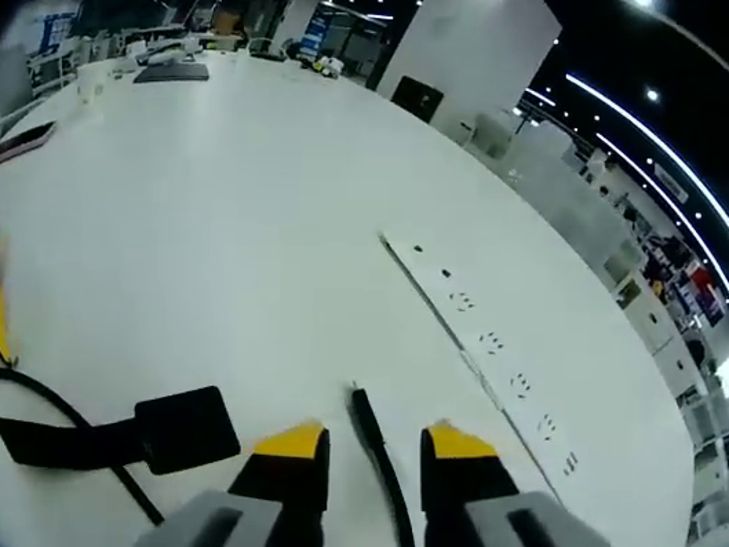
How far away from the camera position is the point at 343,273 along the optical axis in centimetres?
20.6

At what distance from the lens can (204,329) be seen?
0.135 meters

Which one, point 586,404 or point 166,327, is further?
point 586,404

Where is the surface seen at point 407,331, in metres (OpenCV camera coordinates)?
(0.029, 0.039, 0.190)

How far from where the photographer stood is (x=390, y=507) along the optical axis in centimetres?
10.4

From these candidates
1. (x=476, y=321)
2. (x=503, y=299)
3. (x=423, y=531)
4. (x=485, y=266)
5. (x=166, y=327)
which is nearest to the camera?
(x=423, y=531)

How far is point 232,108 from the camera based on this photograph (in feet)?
1.262

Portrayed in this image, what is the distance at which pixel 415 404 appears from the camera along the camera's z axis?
15.2 cm

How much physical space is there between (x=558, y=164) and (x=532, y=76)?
8.503 ft

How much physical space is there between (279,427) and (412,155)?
498mm

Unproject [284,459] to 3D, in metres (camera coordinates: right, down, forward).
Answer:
(-0.024, 0.055, 0.071)

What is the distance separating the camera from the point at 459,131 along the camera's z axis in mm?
2393

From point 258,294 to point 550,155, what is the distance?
921 millimetres

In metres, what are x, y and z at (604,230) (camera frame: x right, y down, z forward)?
(0.644, -0.124, 0.579)

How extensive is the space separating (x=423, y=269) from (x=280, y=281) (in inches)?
4.81

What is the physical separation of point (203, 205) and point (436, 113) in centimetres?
272.6

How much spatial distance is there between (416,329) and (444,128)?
2.716m

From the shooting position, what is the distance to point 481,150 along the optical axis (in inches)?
83.99

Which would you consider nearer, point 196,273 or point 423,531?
point 423,531

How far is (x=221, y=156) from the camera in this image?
0.262 m

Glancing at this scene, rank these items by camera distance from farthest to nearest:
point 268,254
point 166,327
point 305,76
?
point 305,76, point 268,254, point 166,327

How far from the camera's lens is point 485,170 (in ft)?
2.348

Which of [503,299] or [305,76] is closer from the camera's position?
[503,299]
